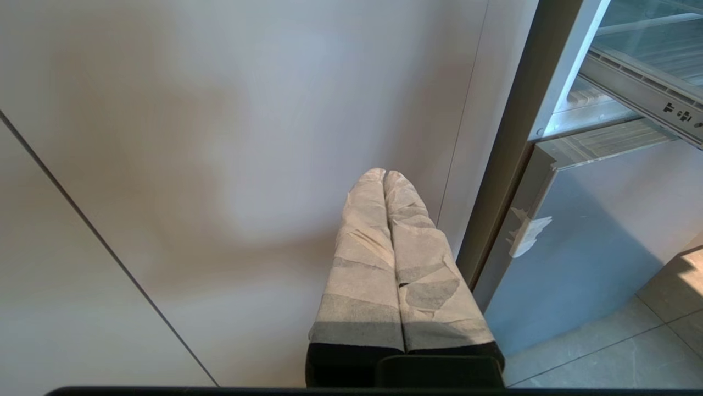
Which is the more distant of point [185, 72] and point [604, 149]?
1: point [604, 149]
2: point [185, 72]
1
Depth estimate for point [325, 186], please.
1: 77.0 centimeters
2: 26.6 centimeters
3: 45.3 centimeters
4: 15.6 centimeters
3
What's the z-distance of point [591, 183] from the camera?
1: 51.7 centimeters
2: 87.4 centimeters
1
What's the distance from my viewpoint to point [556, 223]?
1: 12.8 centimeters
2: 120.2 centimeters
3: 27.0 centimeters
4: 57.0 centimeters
4
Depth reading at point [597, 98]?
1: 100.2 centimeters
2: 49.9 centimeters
2
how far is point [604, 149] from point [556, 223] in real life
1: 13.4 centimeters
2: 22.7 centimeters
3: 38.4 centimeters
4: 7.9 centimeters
1
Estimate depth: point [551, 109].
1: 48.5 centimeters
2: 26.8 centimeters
1
